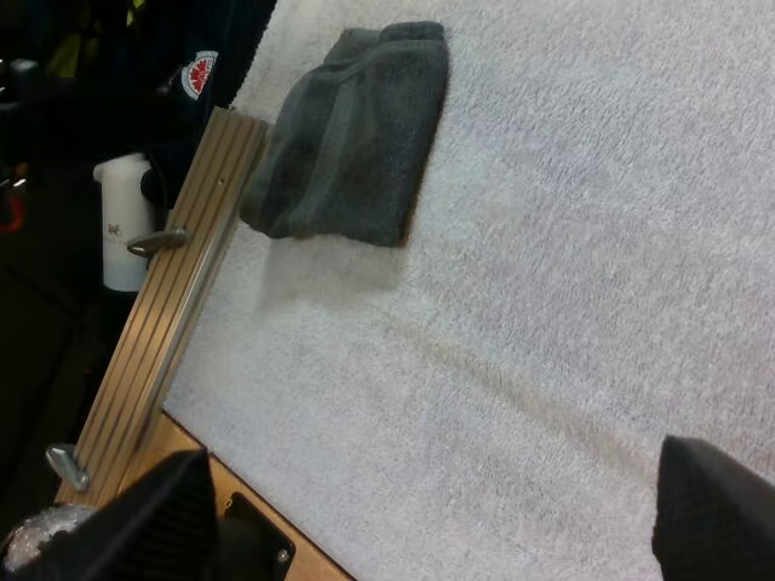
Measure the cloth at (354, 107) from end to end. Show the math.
Physical size ≈ 17.4 cm
Edges: (320, 232), (376, 32)
Size in the image = √((376 − 320)² + (232 − 32)²) = 208 px
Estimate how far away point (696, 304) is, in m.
0.399
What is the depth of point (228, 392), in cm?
64.9
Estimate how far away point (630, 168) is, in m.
0.440
